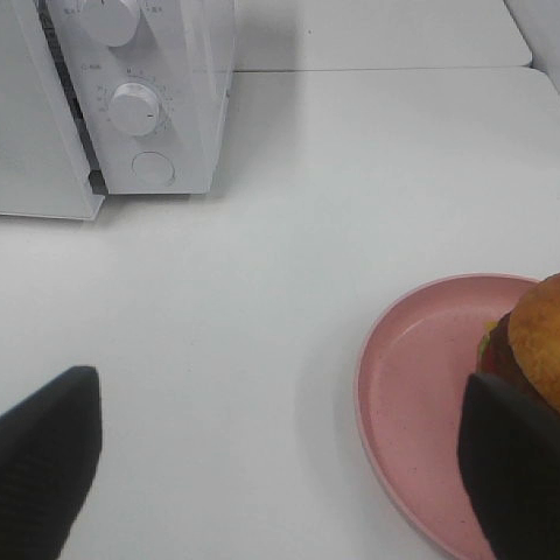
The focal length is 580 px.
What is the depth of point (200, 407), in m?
0.382
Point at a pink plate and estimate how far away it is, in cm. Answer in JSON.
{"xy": [417, 364], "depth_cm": 38.2}
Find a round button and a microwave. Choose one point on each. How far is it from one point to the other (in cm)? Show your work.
Round button: pixel (152, 168), depth: about 49.8 cm
Microwave: pixel (54, 105), depth: about 44.0 cm
Difference across the image: about 7.1 cm
Depth difference = 49.8 - 44.0 = 5.8 cm
Distance = sqrt(difference across the image^2 + depth difference^2) = sqrt(7.1^2 + 5.8^2) = 9.2 cm
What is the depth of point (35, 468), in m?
0.096
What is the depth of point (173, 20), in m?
0.407
